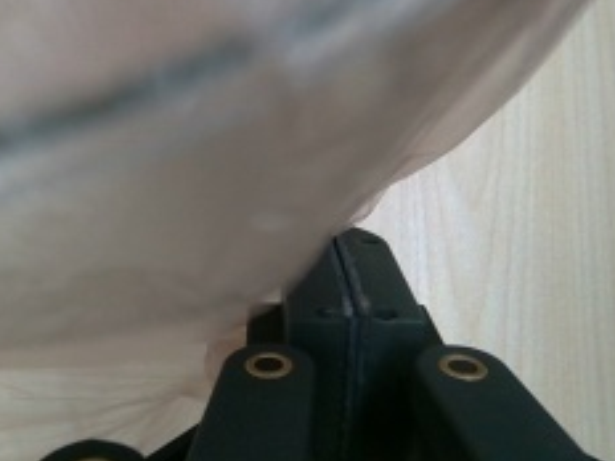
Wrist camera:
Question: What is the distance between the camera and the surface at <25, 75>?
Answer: Around 0.197 metres.

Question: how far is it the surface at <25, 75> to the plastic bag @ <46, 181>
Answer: Around 0.042 metres.

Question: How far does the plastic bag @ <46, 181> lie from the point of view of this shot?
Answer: Around 0.186 metres.

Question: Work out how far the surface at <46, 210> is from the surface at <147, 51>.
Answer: Around 0.067 metres.

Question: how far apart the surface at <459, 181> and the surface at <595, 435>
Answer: Around 0.090 metres.

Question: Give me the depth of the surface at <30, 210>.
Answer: Around 0.183 metres.

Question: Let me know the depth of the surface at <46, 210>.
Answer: Around 0.183 metres.

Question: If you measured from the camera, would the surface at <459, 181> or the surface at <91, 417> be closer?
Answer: The surface at <91, 417>.

